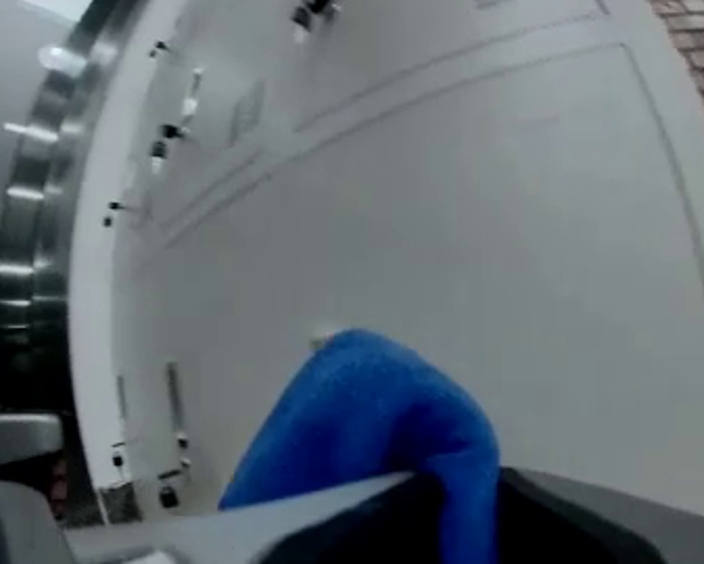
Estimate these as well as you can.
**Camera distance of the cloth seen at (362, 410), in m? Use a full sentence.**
The cloth seen at (362, 410) lies at roughly 0.098 m from the camera.

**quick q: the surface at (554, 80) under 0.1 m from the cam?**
no

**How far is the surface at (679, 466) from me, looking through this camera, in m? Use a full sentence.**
Measured from the camera, the surface at (679, 466) is 0.081 m away.

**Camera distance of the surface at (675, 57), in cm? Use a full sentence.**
The surface at (675, 57) is at a depth of 10.1 cm.

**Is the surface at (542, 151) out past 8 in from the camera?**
no

